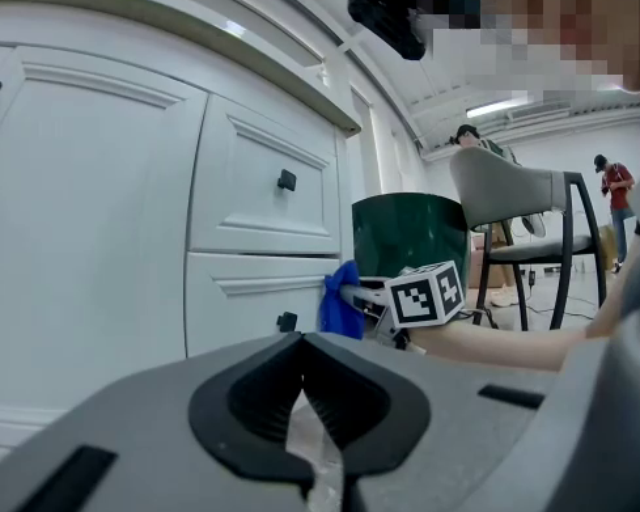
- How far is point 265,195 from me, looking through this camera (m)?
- approximately 0.287 meters
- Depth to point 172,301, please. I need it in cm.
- approximately 18.4 centimeters
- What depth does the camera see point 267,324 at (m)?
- approximately 0.283 meters
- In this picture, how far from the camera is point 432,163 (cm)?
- approximately 332.2 centimeters
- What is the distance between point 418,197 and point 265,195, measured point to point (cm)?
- approximately 66.7 centimeters
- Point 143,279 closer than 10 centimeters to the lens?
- no
